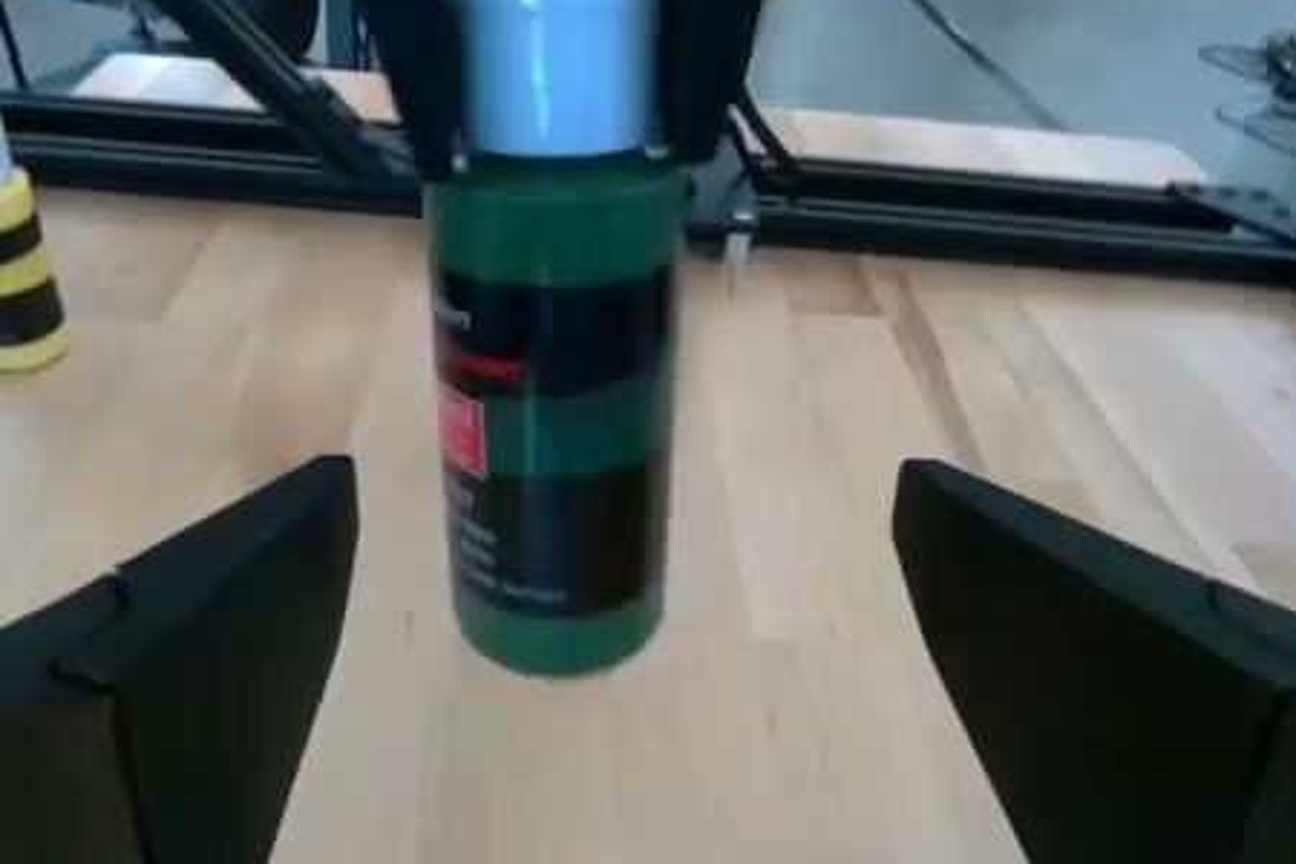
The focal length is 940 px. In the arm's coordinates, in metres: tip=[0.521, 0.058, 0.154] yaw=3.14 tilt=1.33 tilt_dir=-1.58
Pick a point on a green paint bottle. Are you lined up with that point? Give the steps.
Green paint bottle: at (554, 404)
Where the gripper would land if lowered straight down: below the image
Offset right in the image ≈ -0.010 m
Offset up in the image ≈ 0.011 m
Image right, in the arm's axes = (cos(yaw), sin(yaw)) = (cos(3.14), sin(3.14)) = (-1.000, 0.002)
Image up, in the arm's axes = (-sin(yaw), cos(yaw)) = (-0.002, -1.000)
Move = offset right × image right + offset up × image up = -0.010 × (-1.000, 0.002) + 0.011 × (-0.002, -1.000) = (0.010, -0.011) m
Goal = tip + move = (0.521, 0.058) + (0.010, -0.011) = (0.531, 0.047) m
Length of the move = √(0.010² + (-0.011)²) = 0.015 m
Lined up (within 0.02 m)? 0.015 < 0.02, so yes
